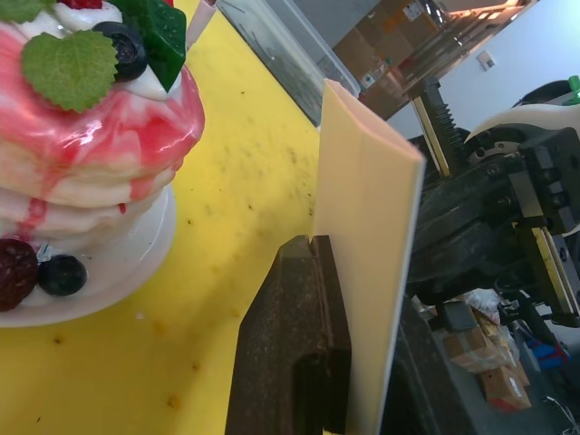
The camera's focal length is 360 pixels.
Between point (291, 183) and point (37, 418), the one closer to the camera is point (37, 418).
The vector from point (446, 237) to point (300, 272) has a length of 7.6 cm.
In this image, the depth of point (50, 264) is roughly 10.2 cm.
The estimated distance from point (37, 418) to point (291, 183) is 21.3 cm.
